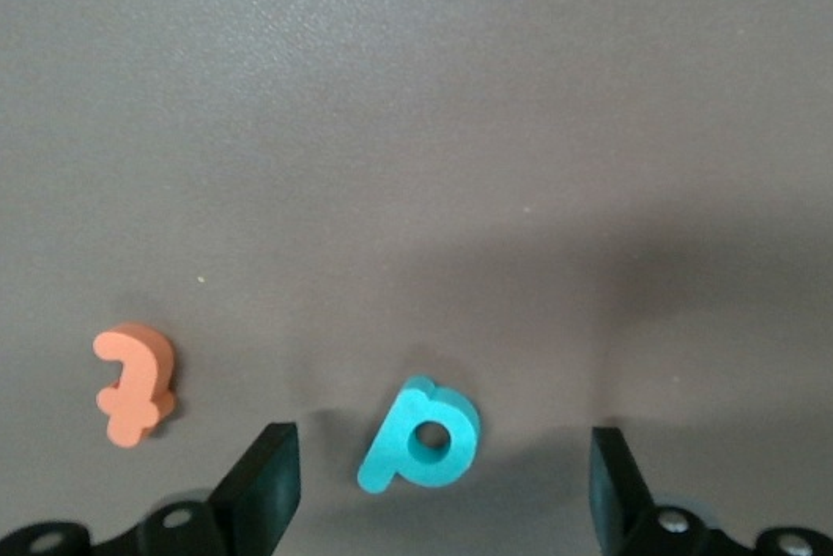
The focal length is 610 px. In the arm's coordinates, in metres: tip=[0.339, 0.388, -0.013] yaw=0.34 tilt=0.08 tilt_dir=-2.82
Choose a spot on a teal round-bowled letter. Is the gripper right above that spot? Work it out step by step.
Teal round-bowled letter: pixel (422, 437)
Spot straight below the gripper: (448, 449)
Gap right in the picture ≈ -0.007 m
Gap up in the picture ≈ 0.005 m
Picture right, in the arm's axes = (cos(yaw), sin(yaw)) = (cos(0.34), sin(0.34)) = (0.943, 0.333)
Picture up, in the arm's axes = (-sin(yaw), cos(yaw)) = (-0.333, 0.943)
Move = gap right · picture right + gap up · picture up = -0.007 · (0.943, 0.333) + 0.005 · (-0.333, 0.943) = (-0.008, 0.002) m
New position = tip + move = (0.339, 0.388) + (-0.008, 0.002) = (0.331, 0.390) m
Length of the move = √((-0.008)² + 0.002²) = 0.008 m
Lined up (within 0.02 m)? 0.008 < 0.02, so yes
